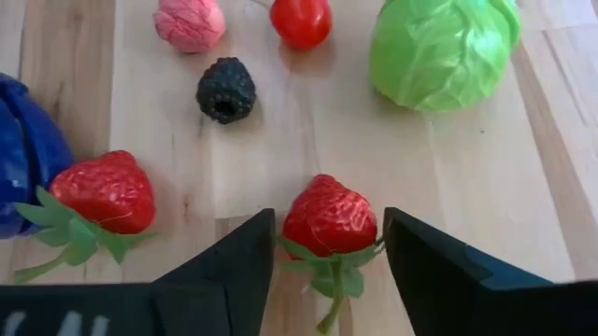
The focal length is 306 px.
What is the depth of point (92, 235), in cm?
9.0
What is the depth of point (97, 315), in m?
0.036
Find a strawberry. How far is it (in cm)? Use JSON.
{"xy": [329, 216], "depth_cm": 9.3}
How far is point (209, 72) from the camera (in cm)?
11.7
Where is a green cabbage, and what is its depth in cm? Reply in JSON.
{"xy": [444, 47], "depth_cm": 9.6}
